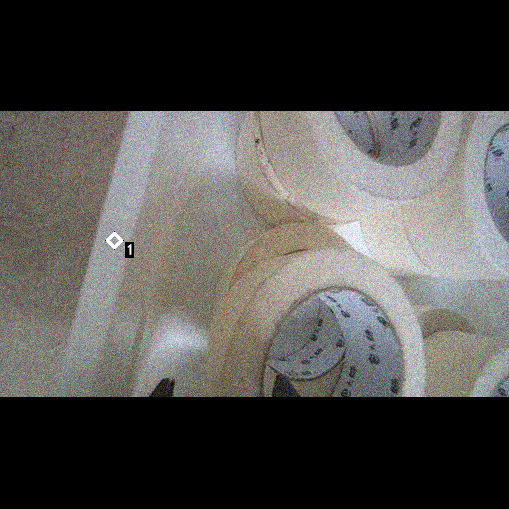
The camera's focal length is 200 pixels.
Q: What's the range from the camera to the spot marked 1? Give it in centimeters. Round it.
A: 6cm or so.
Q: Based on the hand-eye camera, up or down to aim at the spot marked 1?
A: It has to go up to point at the spot marked 1.
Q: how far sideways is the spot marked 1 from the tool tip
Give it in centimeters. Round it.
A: Probably 3cm left.
